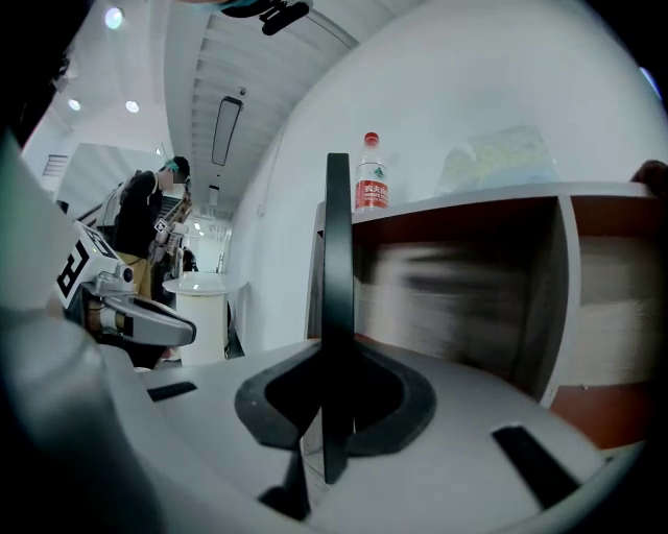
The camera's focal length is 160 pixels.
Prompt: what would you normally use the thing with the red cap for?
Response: holding a drink

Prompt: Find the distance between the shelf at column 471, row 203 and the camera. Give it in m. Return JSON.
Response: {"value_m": 0.11}

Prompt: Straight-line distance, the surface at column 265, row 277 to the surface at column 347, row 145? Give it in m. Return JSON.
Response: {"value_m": 0.78}

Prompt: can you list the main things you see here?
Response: a bottle, a shelf unit, a crinkly clear packet, a person, a white round-topped table, ceiling lights and parts of a gripper.

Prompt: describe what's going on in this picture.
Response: this is a wide, fisheye-style view from a gripper in a bright white room, with black and grey gripper parts filling the front. on the right there's a shelf unit with reddish-brown surfaces inside, and a bottle and a crinkly packet on top. on the left, a person in dark clothes and tan trousers stands near some equipment.

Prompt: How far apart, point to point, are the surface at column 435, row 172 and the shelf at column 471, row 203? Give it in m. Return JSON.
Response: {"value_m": 0.19}

